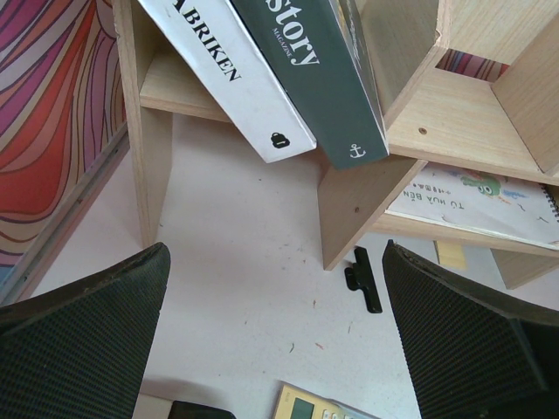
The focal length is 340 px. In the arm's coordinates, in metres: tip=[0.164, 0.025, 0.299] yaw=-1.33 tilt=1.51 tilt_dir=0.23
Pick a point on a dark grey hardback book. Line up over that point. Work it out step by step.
Dark grey hardback book: at (311, 41)
Where the gripper would land: (210, 377)
Gap right in the picture ~ 0.005 m
Gap up in the picture ~ 0.093 m
Picture right, in the arm's axes = (cos(yaw), sin(yaw)) = (cos(-1.33), sin(-1.33)) = (0.238, -0.971)
Picture up, in the arm's axes = (-sin(yaw), cos(yaw)) = (0.971, 0.238)
Move = gap right * picture right + gap up * picture up = 0.005 * (0.238, -0.971) + 0.093 * (0.971, 0.238) = (0.091, 0.017) m
Goal = tip + move = (0.164, 0.025) + (0.091, 0.017) = (0.255, 0.042) m
Length of the move = sqrt(0.091**2 + 0.017**2) = 0.093 m
Lined up already (within 0.02 m)? 0.093 >= 0.02, so no
